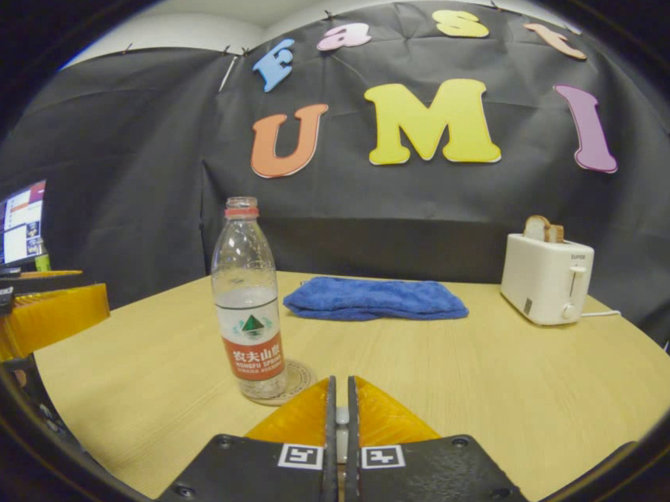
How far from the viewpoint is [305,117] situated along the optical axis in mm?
843

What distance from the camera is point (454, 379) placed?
0.804ft

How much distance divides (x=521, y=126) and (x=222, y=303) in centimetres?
82.0

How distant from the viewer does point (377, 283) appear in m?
0.585

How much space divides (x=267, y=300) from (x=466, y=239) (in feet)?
2.017

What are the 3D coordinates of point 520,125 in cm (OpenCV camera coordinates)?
(50.2, -42.6, 50.5)

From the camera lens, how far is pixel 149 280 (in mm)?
857

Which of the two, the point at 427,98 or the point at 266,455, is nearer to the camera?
the point at 266,455

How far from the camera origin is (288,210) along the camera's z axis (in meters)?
0.884

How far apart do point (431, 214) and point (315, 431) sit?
70.1 centimetres

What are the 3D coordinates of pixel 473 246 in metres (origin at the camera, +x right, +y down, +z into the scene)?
(0.384, -0.027, 0.651)

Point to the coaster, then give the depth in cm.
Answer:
(296, 379), 26.3 cm

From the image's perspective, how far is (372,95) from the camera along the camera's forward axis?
2.321 ft

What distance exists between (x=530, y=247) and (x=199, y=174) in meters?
1.153

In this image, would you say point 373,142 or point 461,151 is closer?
point 461,151

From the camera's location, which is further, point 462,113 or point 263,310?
point 462,113

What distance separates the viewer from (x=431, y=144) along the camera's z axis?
2.153ft

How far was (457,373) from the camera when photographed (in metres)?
0.257
